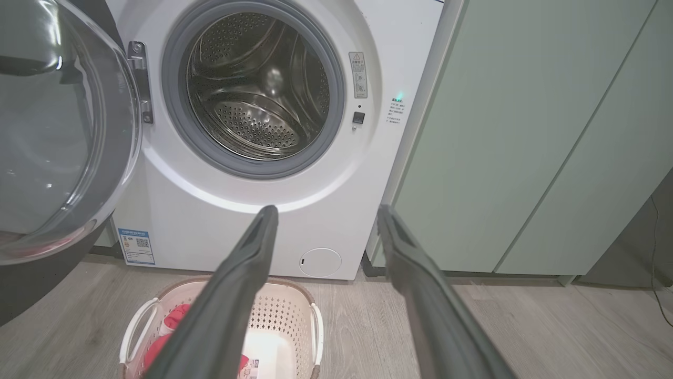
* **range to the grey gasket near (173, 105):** 19 in.
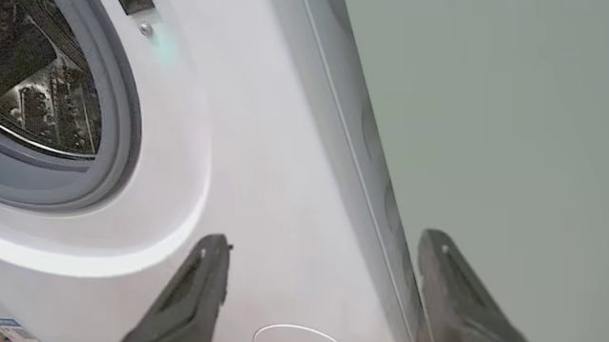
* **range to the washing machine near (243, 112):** 13 in.
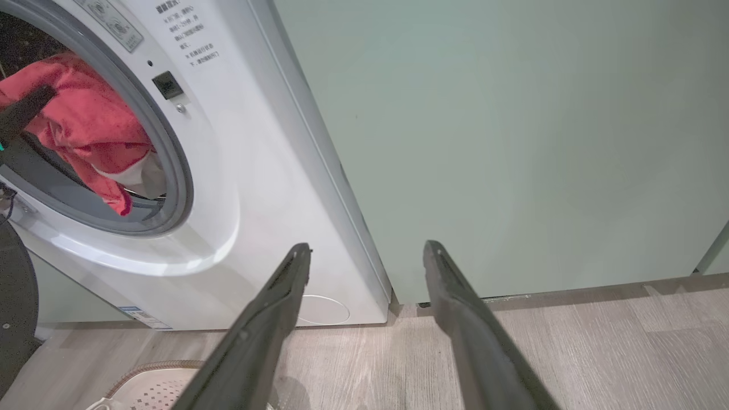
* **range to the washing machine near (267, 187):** 12 in.
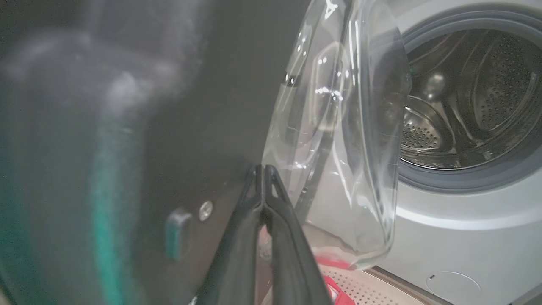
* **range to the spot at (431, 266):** 19 in.
